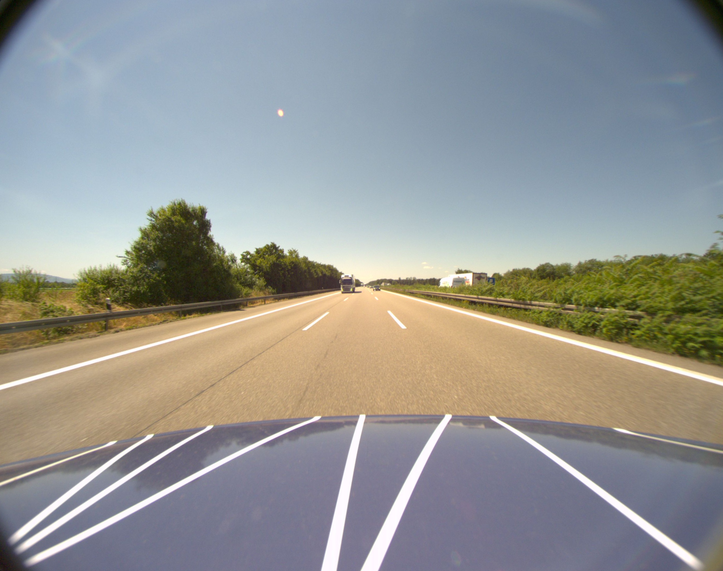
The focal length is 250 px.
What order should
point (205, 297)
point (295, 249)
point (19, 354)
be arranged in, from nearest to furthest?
point (19, 354) < point (205, 297) < point (295, 249)

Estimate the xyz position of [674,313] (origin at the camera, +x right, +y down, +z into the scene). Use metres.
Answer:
(6.46, 0.51, 5.27)

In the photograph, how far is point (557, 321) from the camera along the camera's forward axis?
26.8 feet

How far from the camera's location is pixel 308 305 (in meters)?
21.4

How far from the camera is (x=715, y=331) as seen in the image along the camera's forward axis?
4.48m

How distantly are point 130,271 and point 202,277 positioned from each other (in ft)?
20.9

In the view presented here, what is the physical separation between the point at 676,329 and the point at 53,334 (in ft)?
62.0

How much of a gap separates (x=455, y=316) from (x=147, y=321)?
1634cm

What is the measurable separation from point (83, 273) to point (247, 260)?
20059mm

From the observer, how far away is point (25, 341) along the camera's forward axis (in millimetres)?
8938

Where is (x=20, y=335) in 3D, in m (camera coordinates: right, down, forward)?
(-9.97, 1.36, 7.39)

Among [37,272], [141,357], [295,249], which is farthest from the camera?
[295,249]

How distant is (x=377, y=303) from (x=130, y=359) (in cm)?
1697

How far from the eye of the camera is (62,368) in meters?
5.76

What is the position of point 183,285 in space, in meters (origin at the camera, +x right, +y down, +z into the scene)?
(-13.00, -0.21, 18.46)

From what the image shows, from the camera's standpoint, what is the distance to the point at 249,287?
1158 inches

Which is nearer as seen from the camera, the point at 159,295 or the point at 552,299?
the point at 552,299

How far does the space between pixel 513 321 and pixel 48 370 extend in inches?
535

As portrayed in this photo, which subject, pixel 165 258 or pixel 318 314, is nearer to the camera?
pixel 318 314

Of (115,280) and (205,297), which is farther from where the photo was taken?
(205,297)

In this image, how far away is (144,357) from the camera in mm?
6466

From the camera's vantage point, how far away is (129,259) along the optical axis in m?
17.1

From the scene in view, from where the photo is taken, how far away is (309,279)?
56.0m
